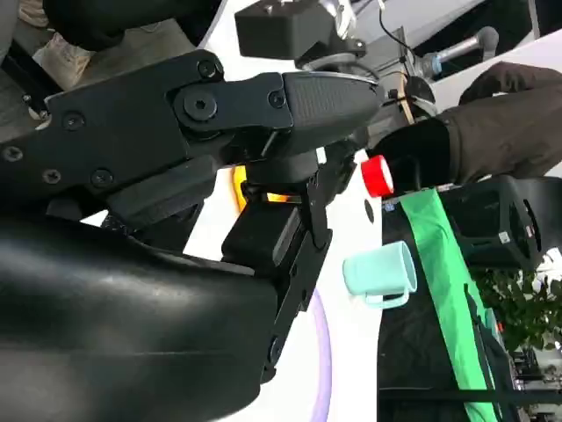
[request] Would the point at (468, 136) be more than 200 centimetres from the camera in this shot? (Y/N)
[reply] N.
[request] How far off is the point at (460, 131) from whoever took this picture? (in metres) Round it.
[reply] 1.24 metres.
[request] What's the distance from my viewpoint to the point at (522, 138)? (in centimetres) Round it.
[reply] 122 centimetres.
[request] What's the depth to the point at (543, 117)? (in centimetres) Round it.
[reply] 118 centimetres.
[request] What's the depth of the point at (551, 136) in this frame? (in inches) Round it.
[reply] 47 inches.
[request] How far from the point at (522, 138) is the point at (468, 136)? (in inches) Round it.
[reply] 7 inches.
